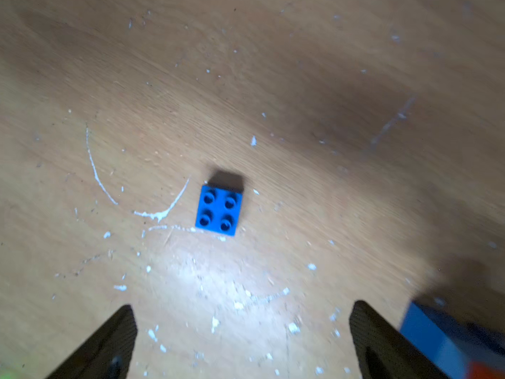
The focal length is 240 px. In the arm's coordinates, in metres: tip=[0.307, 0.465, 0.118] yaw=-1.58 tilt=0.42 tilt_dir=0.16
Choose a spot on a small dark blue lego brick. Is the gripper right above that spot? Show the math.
Small dark blue lego brick: pixel (220, 202)
Where the gripper would land: (248, 238)
Error right in the image ≈ -0.020 m
Error up in the image ≈ 0.031 m
Image right, in the arm's axes = (cos(yaw), sin(yaw)) = (cos(-1.58), sin(-1.58)) = (-0.009, -1.000)
Image up, in the arm's axes = (-sin(yaw), cos(yaw)) = (1.000, -0.009)
Move = error right × image right + error up × image up = -0.020 × (-0.009, -1.000) + 0.031 × (1.000, -0.009) = (0.031, 0.020) m
New position = tip + move = (0.307, 0.465) + (0.031, 0.020) = (0.338, 0.485) m
Length of the move = √(0.031² + 0.020²) = 0.037 m
Lined up (within 0.02 m)? 0.037 ≥ 0.02, so no
